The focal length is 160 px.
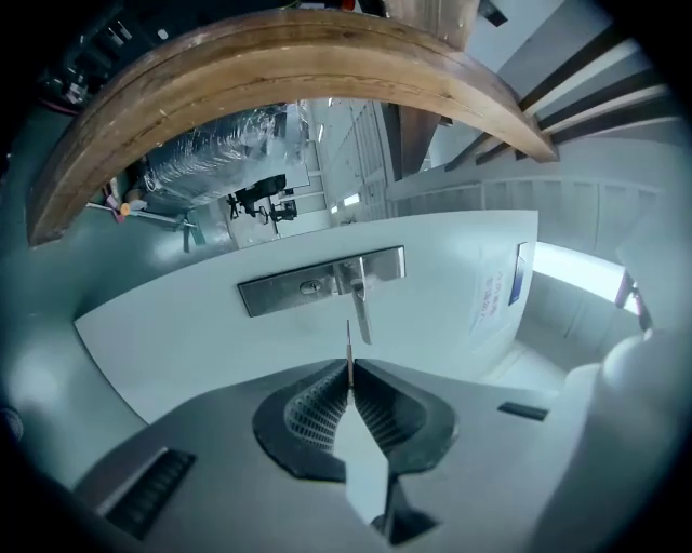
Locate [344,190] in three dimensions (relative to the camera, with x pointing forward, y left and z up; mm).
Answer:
(3957, 80, 2255)

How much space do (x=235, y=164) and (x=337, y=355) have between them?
0.982m

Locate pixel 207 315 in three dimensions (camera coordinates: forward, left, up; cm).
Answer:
(28.3, 30.2, -8.4)

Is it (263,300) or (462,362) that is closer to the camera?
(263,300)

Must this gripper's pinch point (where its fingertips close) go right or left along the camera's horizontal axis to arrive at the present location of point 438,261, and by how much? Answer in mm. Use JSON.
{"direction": "right", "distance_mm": 230}

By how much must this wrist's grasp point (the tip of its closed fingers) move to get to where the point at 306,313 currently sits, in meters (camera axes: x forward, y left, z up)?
(0.230, 0.096, -0.026)

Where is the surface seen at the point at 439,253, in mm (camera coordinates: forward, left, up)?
(389, -239, 62)

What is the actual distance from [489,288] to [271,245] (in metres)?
0.712

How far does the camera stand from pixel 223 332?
0.301 m

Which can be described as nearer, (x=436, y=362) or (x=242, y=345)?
(x=242, y=345)

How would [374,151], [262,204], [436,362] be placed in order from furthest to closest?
[262,204] → [374,151] → [436,362]

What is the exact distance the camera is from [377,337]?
0.406m

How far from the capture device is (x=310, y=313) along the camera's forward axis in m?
0.342

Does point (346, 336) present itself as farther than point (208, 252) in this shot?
No

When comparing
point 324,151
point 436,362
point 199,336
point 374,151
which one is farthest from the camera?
point 324,151

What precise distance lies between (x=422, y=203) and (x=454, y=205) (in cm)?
55.2

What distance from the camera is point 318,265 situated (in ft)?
1.047

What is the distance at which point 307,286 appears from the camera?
1.064 ft

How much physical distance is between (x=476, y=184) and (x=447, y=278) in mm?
1277

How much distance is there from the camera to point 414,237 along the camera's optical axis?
0.358m

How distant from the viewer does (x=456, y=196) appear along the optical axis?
4.774ft

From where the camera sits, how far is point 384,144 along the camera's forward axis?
2.033m

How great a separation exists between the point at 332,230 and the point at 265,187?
2.528m

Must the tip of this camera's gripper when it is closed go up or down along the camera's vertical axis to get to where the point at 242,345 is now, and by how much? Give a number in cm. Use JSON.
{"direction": "down", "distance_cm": 10.3}

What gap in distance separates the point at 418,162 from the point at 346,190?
9.358 ft

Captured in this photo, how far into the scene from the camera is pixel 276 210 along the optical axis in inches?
165.23

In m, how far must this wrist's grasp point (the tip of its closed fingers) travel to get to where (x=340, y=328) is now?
0.270
